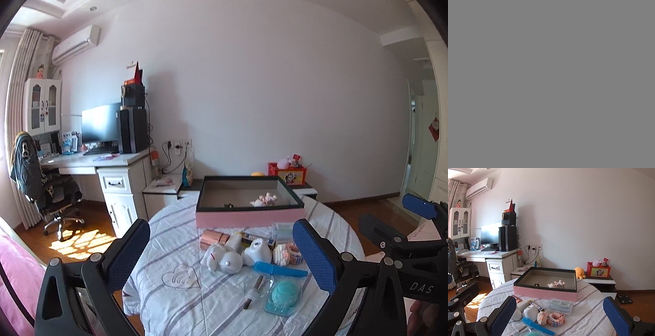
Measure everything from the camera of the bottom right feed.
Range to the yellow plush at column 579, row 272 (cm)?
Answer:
131.7
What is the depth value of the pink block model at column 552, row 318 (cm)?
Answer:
27.2
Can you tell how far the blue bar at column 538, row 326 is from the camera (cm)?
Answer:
23.4
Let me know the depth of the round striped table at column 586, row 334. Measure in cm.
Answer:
21.6
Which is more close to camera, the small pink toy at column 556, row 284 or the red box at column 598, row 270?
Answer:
small pink toy
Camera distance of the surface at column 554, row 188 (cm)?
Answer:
148.4
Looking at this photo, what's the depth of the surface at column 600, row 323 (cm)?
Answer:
25.2
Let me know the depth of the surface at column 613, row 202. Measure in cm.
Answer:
135.0
